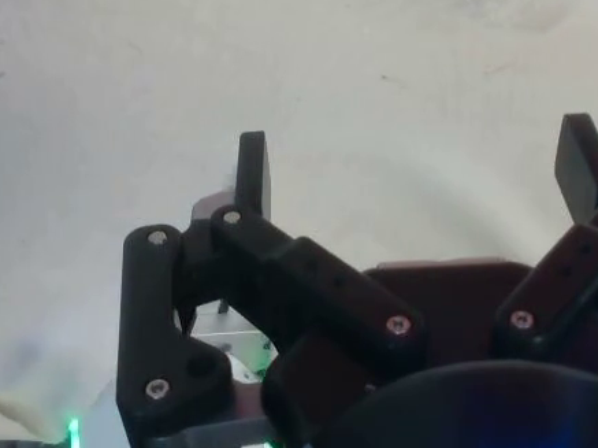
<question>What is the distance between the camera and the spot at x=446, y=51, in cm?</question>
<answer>51.1 cm</answer>
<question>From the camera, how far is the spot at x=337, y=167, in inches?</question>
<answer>22.1 in</answer>
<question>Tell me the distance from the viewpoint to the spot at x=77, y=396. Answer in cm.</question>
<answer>62.6 cm</answer>
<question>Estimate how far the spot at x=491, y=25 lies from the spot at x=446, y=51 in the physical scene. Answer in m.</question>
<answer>0.030 m</answer>
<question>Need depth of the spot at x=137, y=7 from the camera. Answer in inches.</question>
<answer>17.6 in</answer>
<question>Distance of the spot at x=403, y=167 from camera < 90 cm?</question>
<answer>Yes</answer>
